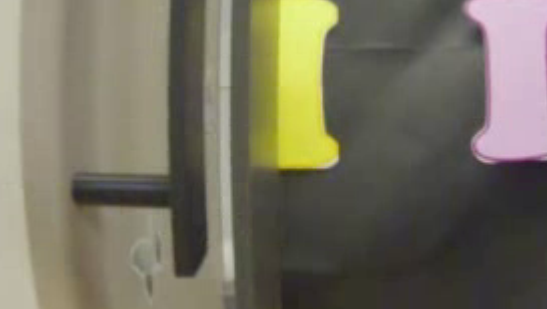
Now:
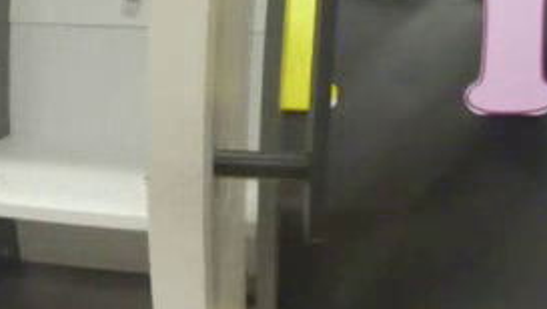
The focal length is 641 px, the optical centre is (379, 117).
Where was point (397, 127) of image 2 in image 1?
[403, 181]
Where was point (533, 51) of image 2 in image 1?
[540, 92]
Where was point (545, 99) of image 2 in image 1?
out of view
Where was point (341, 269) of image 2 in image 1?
out of view
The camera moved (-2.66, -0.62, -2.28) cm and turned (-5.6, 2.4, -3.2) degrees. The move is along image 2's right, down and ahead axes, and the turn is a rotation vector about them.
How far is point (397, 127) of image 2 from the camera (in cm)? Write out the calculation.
Match in image 1: (403, 181)
Lens distortion: too large to triangulate
Depth ≈ 86.5 cm
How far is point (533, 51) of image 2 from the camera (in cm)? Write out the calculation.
Match in image 1: (540, 92)
Lens distortion: too large to triangulate
Depth ≈ 85.0 cm
